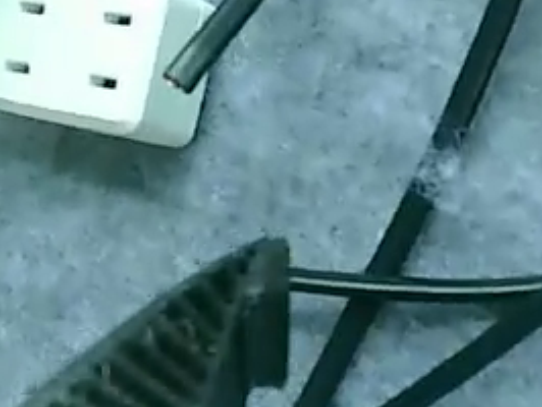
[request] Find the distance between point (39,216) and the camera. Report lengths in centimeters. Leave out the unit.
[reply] 20
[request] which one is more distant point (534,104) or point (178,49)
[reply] point (178,49)
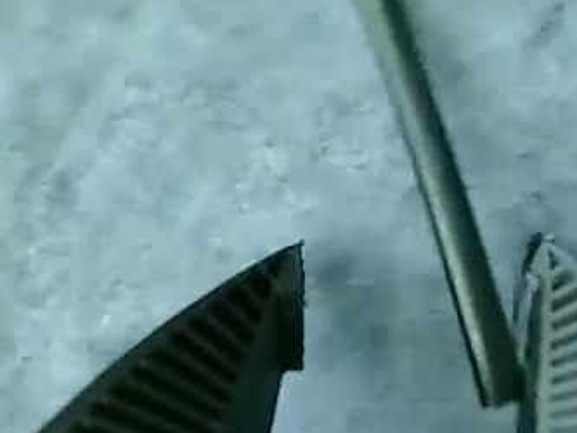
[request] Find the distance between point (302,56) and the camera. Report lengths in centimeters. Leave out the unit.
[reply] 13
